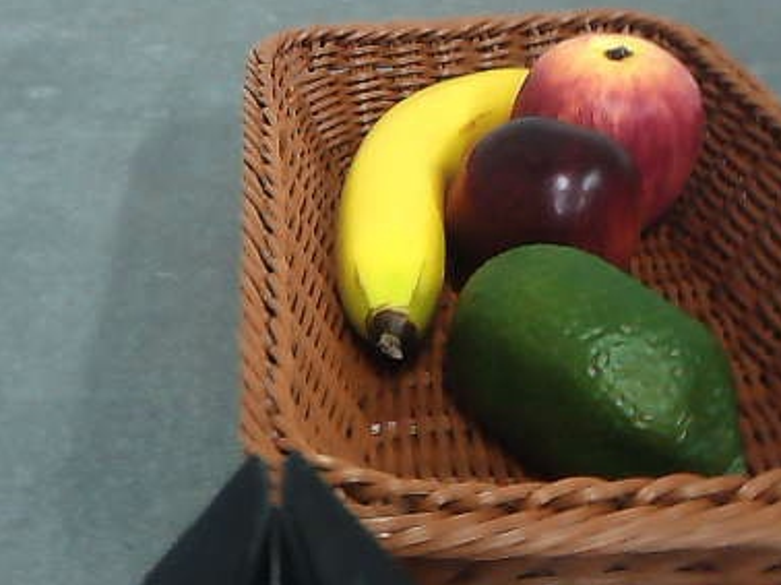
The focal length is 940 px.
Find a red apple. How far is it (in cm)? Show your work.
Position in the image: (620, 85)
Opposite edges: (549, 50), (693, 165)
Size in pixels = √((693 − 549)² + (165 − 50)²) = 184 px
True size ≈ 6.7 cm
Distance from the camera = focal length × true size ÷ size in pixels = 940 × 6.7 ÷ 184 = 34.2 cm
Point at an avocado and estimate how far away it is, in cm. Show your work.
Position in the image: (575, 364)
Opposite edges: (445, 360), (728, 360)
Size in pixels = 728 − 445 = 283 px
True size ≈ 7.5 cm
Distance from the camera = focal length × true size ÷ size in pixels = 940 × 7.5 ÷ 283 = 24.9 cm
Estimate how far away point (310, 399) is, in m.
0.243
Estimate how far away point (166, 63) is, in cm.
57.1
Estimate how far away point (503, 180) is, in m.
0.303
